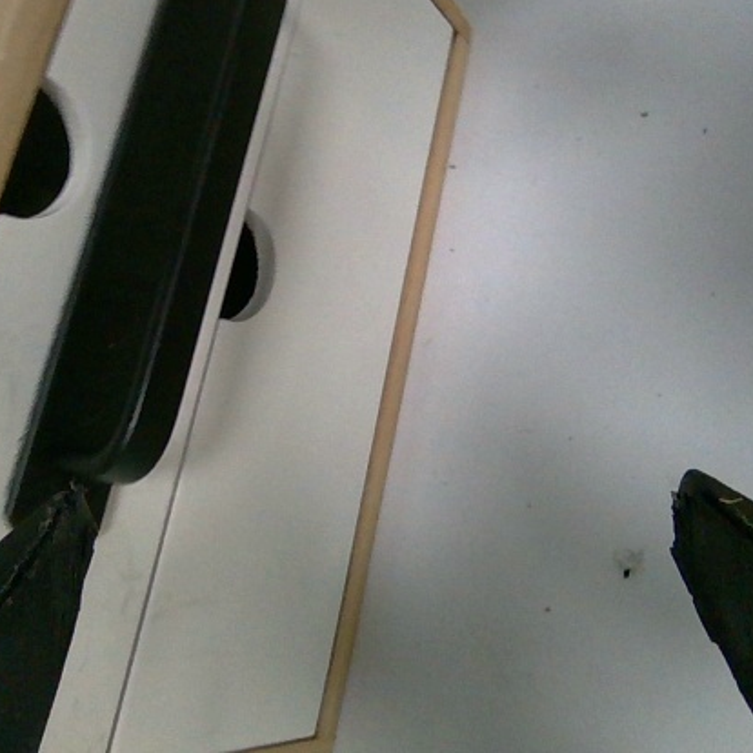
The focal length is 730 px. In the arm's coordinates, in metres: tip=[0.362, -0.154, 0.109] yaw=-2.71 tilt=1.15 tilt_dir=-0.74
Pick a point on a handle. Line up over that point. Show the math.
Handle: pixel (131, 324)
Going straight down, the gripper lands at: (694, 605)
Error right in the image ≈ -0.080 m
Error up in the image ≈ 0.056 m
Image right, in the arm's axes = (cos(yaw), sin(yaw)) = (cos(-2.71), sin(-2.71)) = (-0.908, -0.418)
Image up, in the arm's axes = (-sin(yaw), cos(yaw)) = (0.418, -0.908)
Move = error right × image right + error up × image up = -0.080 × (-0.908, -0.418) + 0.056 × (0.418, -0.908) = (0.096, -0.017) m
New position = tip + move = (0.362, -0.154) + (0.096, -0.017) = (0.458, -0.171) m
Length of the move = √(0.096² + (-0.017)²) = 0.097 m
Lined up already (within 0.02 m)? 0.097 ≥ 0.02, so no
